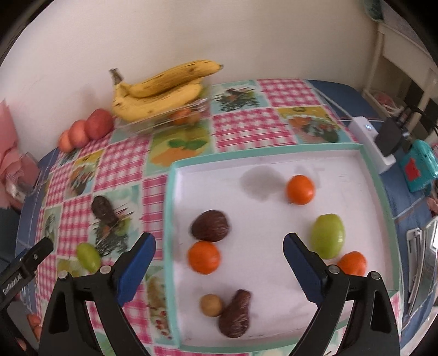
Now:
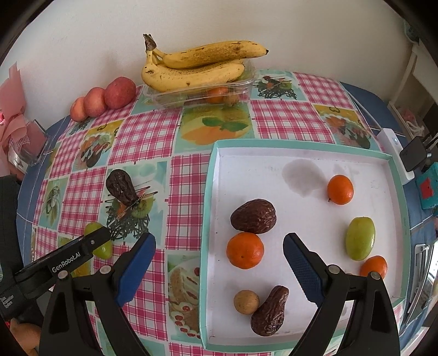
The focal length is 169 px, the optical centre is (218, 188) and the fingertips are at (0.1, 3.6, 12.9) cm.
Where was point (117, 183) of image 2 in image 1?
[100, 207]
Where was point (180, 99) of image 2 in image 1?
[148, 126]
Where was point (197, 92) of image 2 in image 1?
[161, 117]
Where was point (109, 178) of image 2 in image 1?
[93, 204]
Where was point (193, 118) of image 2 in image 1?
[160, 142]
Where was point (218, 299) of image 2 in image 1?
[188, 303]
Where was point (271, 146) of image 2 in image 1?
[226, 159]
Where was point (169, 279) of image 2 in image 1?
[147, 287]
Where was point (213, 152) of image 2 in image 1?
[170, 173]
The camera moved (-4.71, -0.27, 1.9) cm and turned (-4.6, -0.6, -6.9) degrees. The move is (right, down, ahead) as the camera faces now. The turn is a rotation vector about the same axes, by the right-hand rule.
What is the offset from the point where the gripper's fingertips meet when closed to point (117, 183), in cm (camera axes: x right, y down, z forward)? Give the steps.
In image 1: (100, 207)
Lens distortion: too large to triangulate
Estimated depth ≈ 19.3 cm
Right of the camera ≈ -13.2 cm
Down from the camera ≈ -0.7 cm
From the fingertips = (right, down, depth) − fingertips = (-13.2, -0.7, 19.3) − (0.1, 3.6, 12.9) = (-13.3, -4.3, 6.4) cm
Would closing now pinch that exact spot? no
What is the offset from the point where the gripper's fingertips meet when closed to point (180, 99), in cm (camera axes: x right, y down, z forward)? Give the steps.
In image 1: (148, 126)
Lens distortion: too large to triangulate
Estimated depth ≈ 23.7 cm
Right of the camera ≈ -6.0 cm
Down from the camera ≈ -14.1 cm
From the fingertips = (right, down, depth) − fingertips = (-6.0, -14.1, 23.7) − (0.1, 3.6, 12.9) = (-6.1, -17.7, 10.8) cm
Would closing now pinch that exact spot? no
